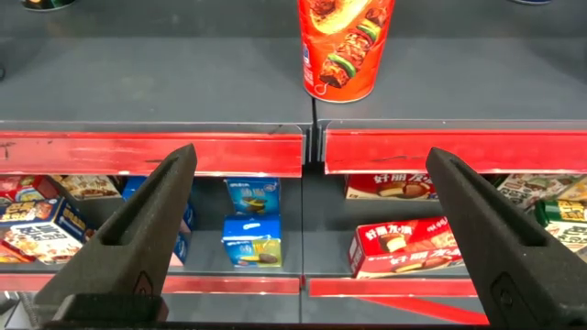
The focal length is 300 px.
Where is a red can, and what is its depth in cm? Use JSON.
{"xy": [345, 24], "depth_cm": 23.7}
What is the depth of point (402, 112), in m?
0.28
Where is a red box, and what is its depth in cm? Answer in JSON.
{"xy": [400, 247], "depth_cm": 51.5}
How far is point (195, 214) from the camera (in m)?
0.66
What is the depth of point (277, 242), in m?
0.52
